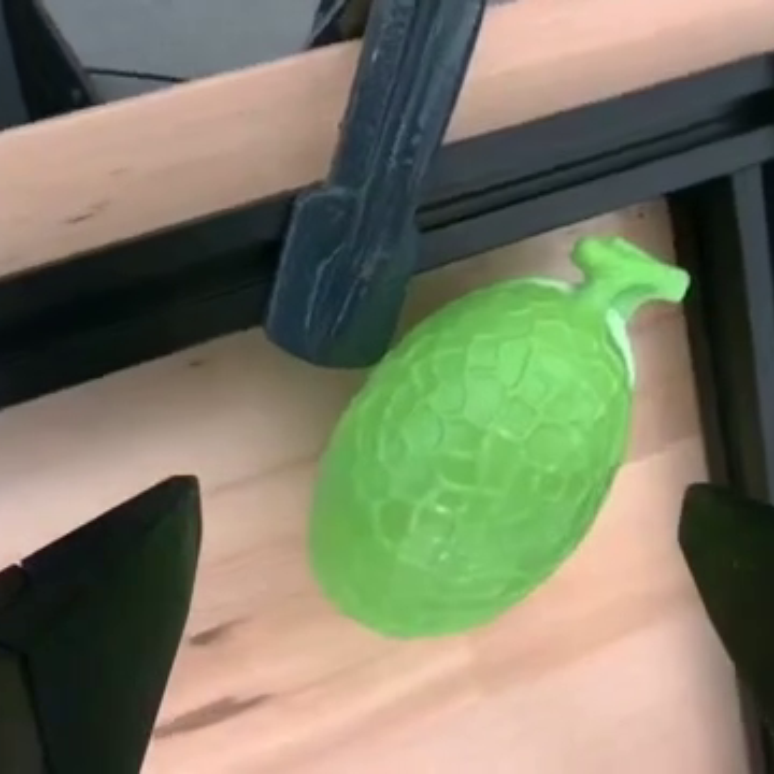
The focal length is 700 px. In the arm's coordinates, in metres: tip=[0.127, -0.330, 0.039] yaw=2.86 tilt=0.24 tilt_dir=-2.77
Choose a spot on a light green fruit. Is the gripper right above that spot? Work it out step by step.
Light green fruit: pixel (476, 474)
Going straight down, the gripper lands at: (427, 492)
Error right in the image ~ 0.008 m
Error up in the image ~ 0.003 m
Image right, in the arm's axes = (cos(yaw), sin(yaw)) = (cos(2.86), sin(2.86)) = (-0.961, 0.278)
Image up, in the arm's axes = (-sin(yaw), cos(yaw)) = (-0.278, -0.961)
Move = error right * image right + error up * image up = 0.008 * (-0.961, 0.278) + 0.003 * (-0.278, -0.961) = (-0.009, -0.001) m
New position = tip + move = (0.127, -0.330) + (-0.009, -0.001) = (0.118, -0.331) m
Length of the move = sqrt((-0.009)**2 + (-0.001)**2) = 0.009 m
Lined up (within 0.02 m)? 0.009 < 0.02, so yes
